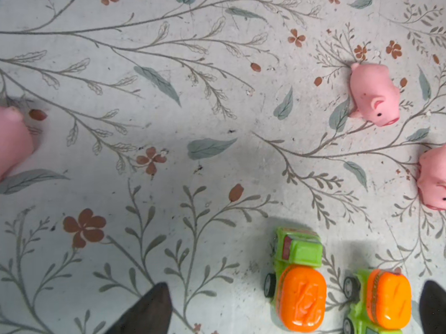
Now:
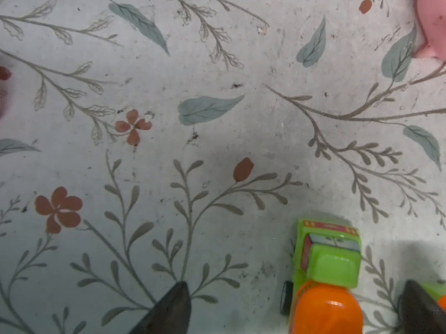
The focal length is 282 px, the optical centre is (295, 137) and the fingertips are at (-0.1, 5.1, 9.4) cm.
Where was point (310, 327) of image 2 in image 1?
[294, 293]
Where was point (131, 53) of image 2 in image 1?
[151, 104]
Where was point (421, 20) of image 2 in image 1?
[353, 93]
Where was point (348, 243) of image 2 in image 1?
[314, 239]
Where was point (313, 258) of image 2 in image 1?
[293, 249]
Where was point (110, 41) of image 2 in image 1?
[134, 94]
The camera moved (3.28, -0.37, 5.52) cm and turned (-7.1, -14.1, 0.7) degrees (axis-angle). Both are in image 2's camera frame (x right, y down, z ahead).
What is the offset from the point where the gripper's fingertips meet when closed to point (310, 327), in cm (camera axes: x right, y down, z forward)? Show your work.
Match in image 1: (294, 293)
Lens distortion: small
With the camera's turn undone = (294, 293) rotated by (7.1, 14.1, -0.7) degrees = (364, 253)
Disparity in y = 253 - 327 = -74 px
Pixels from centre = 253 - 137 = 116 px
Depth = (focal length * move down - pixels from centre * move ahead) / disparity = (282 * (-0.37) - 116 * 5.52) / (-74) = (-104.34 - 640.32) / (-74) = -744.66 / (-74) = 10.1 cm
Right of the camera ~ 0.5 cm
Down from the camera ~ 6.4 cm
Offset = (right, down, depth) - fingertips = (0.5, 6.4, 10.1) - (-0.1, 5.1, 9.4) = (0.6, 1.3, 0.7) cm
Between the fingers? maybe
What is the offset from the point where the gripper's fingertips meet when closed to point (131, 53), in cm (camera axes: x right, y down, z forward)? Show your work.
Match in image 1: (151, 104)
Lens distortion: small
With the camera's turn undone = (151, 104) rotated by (7.1, 14.1, -0.7) degrees = (228, 73)
Disparity in x = 228 - 131 = 97 px
Pixels from centre = 228 - 295 = -67 px
Depth = (focal length * move right - pixels from centre * move ahead) / disparity = (282 * 3.28 - (-67) * 5.52) / 97 = (924.96 - (-369.84)) / 97 = 1294.8 / 97 = 13.3 cm
Right of the camera ~ -7.7 cm
Down from the camera ~ -3.7 cm
Offset = (right, down, depth) - fingertips = (-7.7, -3.7, 13.3) - (-0.1, 5.1, 9.4) = (-7.6, -8.8, 3.9) cm
Between the fingers? no
